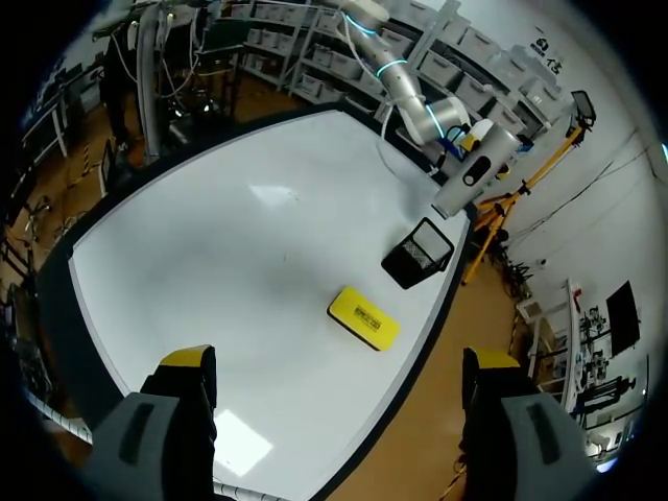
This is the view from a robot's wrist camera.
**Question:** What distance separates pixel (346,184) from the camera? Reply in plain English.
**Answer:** I'd estimate 47 centimeters.

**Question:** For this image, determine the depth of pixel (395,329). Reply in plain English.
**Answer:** I'd estimate 32 centimeters.

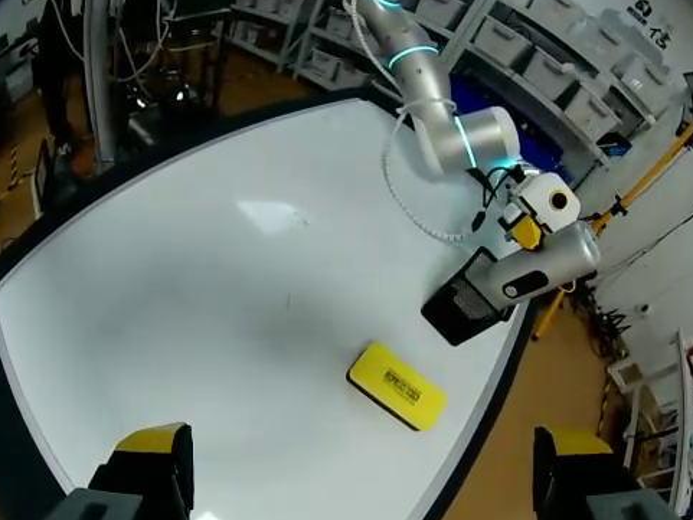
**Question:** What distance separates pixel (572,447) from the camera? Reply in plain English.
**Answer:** I'd estimate 6 centimeters.

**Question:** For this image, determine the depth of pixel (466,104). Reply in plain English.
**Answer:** I'd estimate 139 centimeters.

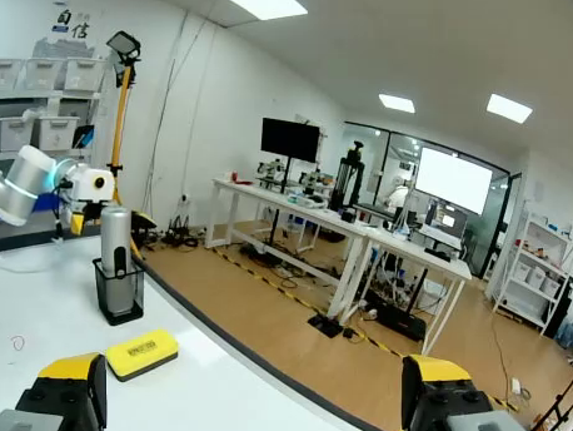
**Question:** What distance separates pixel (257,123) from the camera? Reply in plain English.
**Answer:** I'd estimate 360 centimeters.

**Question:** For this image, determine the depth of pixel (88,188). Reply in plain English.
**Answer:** I'd estimate 40 centimeters.

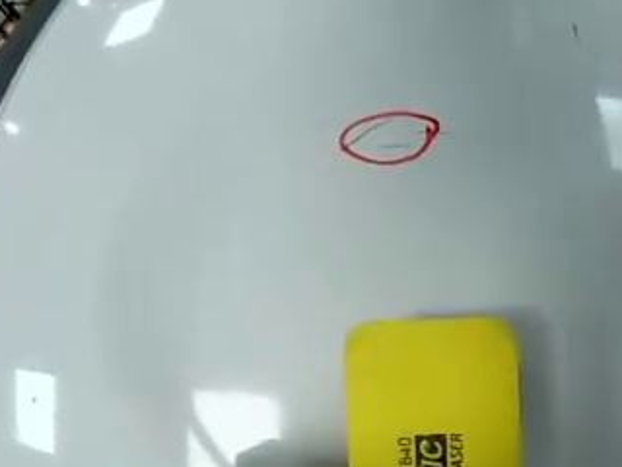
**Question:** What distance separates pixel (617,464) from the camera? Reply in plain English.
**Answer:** I'd estimate 9 centimeters.

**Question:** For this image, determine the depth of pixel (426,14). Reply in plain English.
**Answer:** I'd estimate 19 centimeters.

